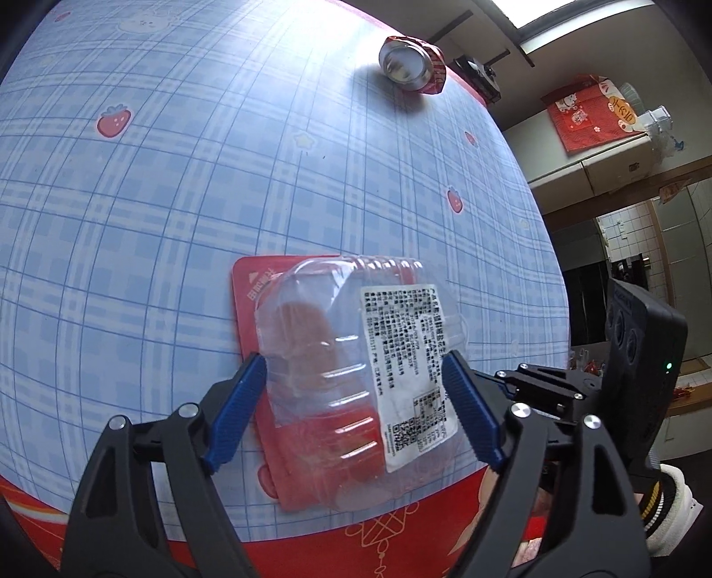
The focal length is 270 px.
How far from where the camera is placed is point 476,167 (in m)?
0.311

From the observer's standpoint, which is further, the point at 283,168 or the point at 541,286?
the point at 541,286

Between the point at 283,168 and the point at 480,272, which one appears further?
the point at 480,272

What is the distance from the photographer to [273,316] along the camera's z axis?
0.119m

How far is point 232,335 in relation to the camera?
0.122m

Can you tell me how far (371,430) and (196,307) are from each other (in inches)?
3.85

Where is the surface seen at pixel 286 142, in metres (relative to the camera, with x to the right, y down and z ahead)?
(-0.046, -0.095, 0.160)

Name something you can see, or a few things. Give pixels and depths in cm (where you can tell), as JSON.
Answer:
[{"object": "red card", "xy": [253, 289], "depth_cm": 13.1}, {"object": "clear plastic container", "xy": [356, 369]}]

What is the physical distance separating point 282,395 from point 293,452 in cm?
3.3

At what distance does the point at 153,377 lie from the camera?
0.095m

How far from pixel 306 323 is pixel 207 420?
5.7 cm

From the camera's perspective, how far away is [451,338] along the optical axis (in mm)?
137

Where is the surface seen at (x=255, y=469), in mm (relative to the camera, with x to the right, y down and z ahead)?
(-52, 94, 110)

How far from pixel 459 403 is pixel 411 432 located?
1.22 inches

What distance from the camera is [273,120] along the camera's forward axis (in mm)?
158

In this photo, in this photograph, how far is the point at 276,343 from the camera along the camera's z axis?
11.6 centimetres

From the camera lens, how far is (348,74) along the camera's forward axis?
0.214m

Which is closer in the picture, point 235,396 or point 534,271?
point 235,396
